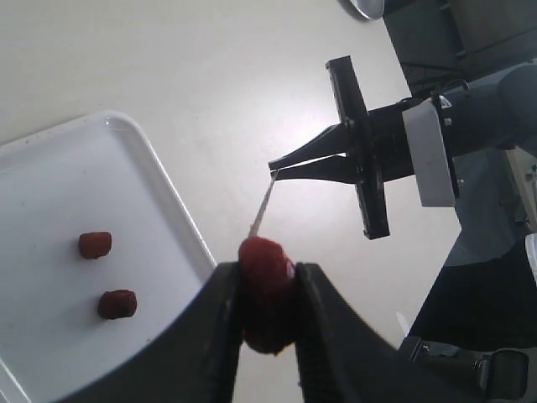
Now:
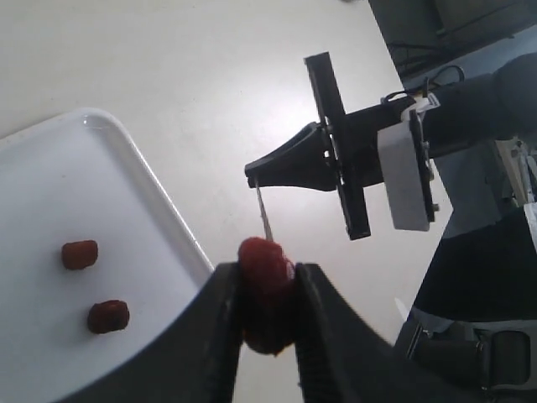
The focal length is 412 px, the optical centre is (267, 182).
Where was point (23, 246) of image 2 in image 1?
[44, 233]
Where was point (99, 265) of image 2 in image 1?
[112, 256]
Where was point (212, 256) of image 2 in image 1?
[217, 256]
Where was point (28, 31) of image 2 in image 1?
[61, 38]
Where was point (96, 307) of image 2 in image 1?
[106, 295]
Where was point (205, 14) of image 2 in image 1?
[223, 29]
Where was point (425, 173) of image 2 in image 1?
moved
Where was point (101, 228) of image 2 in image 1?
[115, 222]
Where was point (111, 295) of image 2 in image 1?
[121, 284]
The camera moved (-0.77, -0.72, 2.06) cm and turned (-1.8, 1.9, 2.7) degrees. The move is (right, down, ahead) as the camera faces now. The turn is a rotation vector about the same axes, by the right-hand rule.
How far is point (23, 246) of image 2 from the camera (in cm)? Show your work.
In image 1: (44, 233)
Lens distortion: small
Without the rotation = (44, 233) rotated by (1.8, -1.9, -2.7) degrees = (29, 232)
Shift in y = 232 - 246 = -14 px
Pixels from centre = 232 - 182 = 50 px
Depth = (focal length * move down - pixels from centre * move ahead) / shift = (412 * (-0.72) - 50 * 2.06) / (-14) = (-296.64 - 103) / (-14) = -399.64 / (-14) = 28.5 cm
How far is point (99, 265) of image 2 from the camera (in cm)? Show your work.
In image 1: (112, 256)
Lens distortion: small
Without the rotation = (112, 256) rotated by (1.8, -1.9, -2.7) degrees = (101, 251)
Shift in y = 251 - 265 = -14 px
Pixels from centre = 251 - 182 = 69 px
Depth = (focal length * move down - pixels from centre * move ahead) / shift = (412 * (-0.72) - 69 * 2.06) / (-14) = (-296.64 - 142.14) / (-14) = -438.78 / (-14) = 31.3 cm
